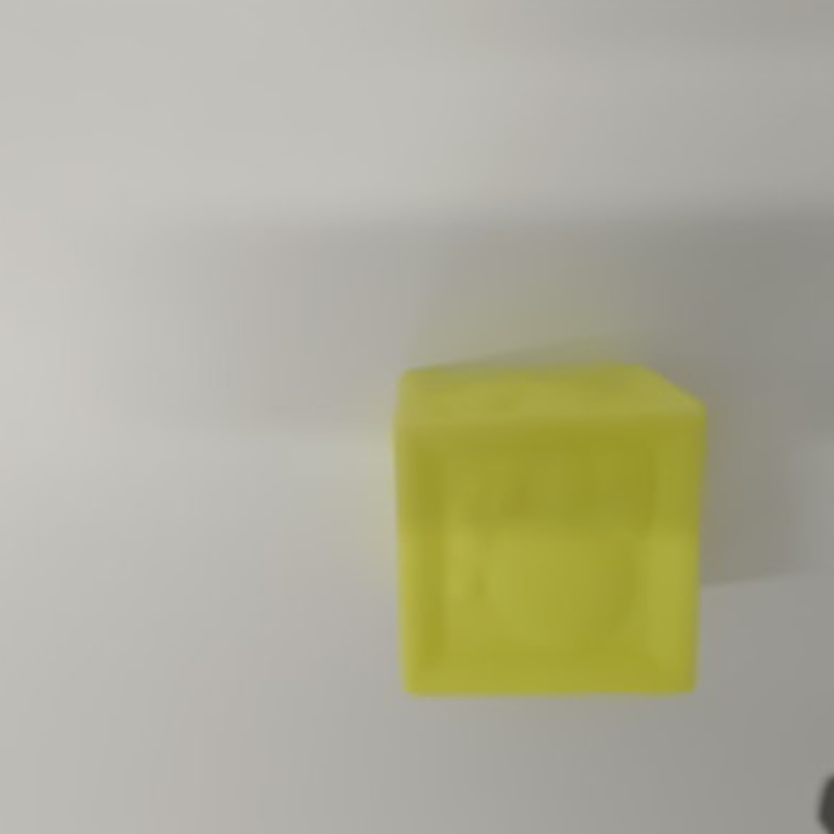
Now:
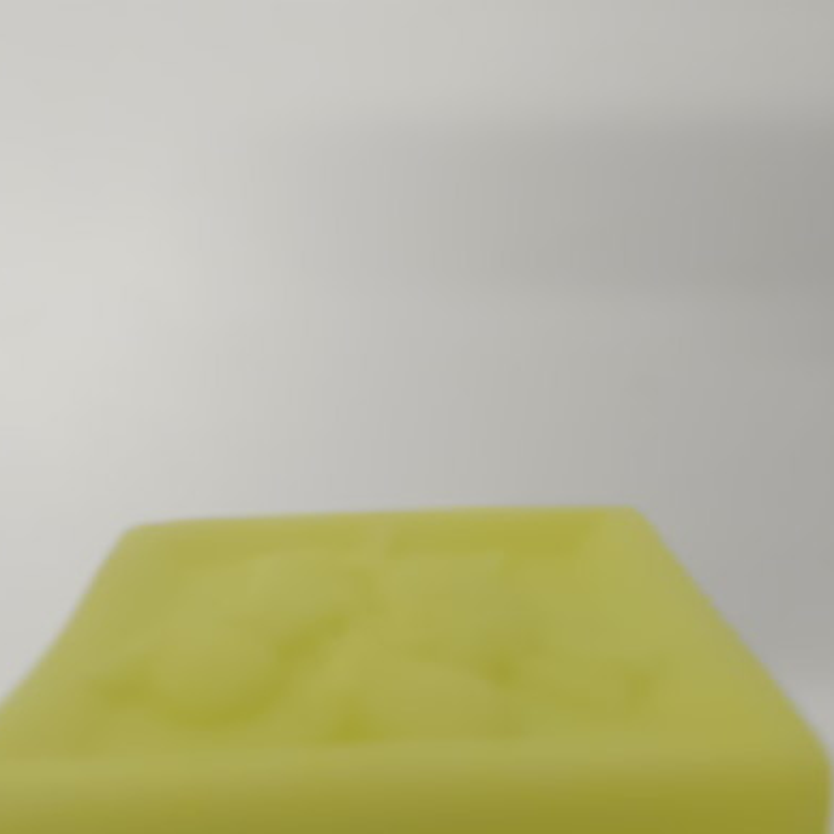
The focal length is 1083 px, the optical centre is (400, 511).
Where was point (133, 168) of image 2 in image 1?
[119, 180]
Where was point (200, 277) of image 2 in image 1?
[218, 338]
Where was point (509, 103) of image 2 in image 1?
[679, 76]
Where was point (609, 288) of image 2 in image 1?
[820, 347]
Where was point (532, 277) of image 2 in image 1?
[706, 332]
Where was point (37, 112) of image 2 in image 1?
out of view
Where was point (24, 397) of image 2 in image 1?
out of view
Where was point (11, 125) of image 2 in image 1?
out of view
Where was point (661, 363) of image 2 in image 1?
out of view
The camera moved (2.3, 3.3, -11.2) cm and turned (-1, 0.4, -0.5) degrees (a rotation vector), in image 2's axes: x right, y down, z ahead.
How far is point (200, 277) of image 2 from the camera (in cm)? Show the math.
Match in image 1: (218, 338)
Lens distortion: small
Without the rotation = (218, 338) rotated by (1, -0.4, 0.5) degrees = (211, 317)
Disparity in y = 317 - 277 = 40 px
Pixels from centre = 317 - 511 = -194 px
Depth = (focal length * move down - pixels from centre * move ahead) / disparity = (1083 * 3.3 - (-194) * (-11.2)) / 40 = (3573.9 - 2172.8) / 40 = 1401.1 / 40 = 35.0 cm
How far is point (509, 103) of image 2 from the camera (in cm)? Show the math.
Match in image 1: (679, 76)
Lens distortion: small
Without the rotation = (679, 76) rotated by (1, -0.4, 0.5) degrees = (677, 57)
Disparity in x = 677 - 509 = 168 px
Pixels from centre = 677 - 400 = 277 px
Depth = (focal length * move right - pixels from centre * move ahead) / disparity = (1083 * 2.3 - 277 * (-11.2)) / 168 = (2490.9 - (-3102.4)) / 168 = 5593.3 / 168 = 33.3 cm
